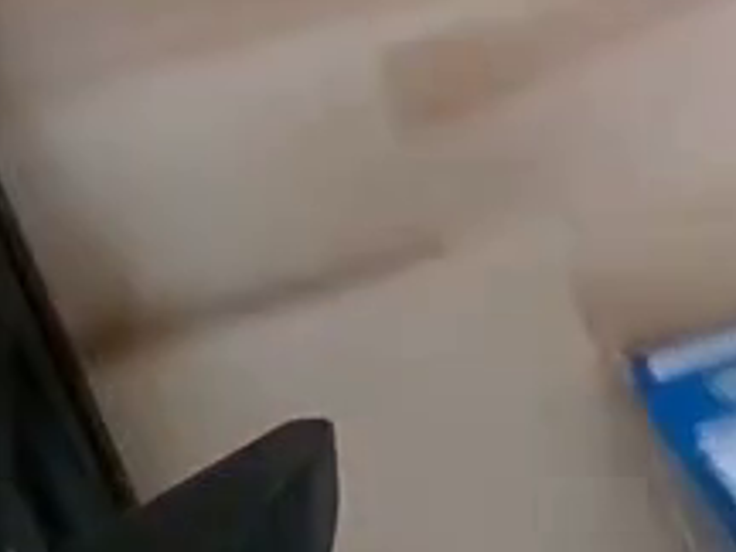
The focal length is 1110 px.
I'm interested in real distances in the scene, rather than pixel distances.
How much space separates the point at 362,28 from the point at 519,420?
95 millimetres

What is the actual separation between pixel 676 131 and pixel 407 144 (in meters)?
0.060

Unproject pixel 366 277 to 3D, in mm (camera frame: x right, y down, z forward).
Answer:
(1, 0, 253)

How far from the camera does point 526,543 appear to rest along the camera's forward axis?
261 millimetres

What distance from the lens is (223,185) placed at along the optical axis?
252mm

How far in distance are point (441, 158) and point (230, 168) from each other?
46 millimetres

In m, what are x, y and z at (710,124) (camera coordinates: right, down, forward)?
(0.077, -0.034, 0.240)

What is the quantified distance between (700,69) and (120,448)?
0.516ft

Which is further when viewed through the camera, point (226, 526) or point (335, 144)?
point (335, 144)

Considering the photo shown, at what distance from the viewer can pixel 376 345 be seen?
25.5 centimetres

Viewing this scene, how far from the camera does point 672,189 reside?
0.243 meters

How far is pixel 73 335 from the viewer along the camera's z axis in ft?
0.856

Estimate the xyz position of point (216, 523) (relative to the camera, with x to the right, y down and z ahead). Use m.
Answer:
(-0.010, 0.018, 0.081)

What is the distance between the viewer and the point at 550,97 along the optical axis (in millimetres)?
242

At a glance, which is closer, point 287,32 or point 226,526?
point 226,526

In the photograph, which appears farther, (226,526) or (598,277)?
(598,277)

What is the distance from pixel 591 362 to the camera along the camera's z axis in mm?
252

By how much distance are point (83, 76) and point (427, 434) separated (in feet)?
0.358

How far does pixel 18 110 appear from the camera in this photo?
252mm

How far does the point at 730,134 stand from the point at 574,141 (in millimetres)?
36

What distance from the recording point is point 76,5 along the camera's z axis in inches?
9.73
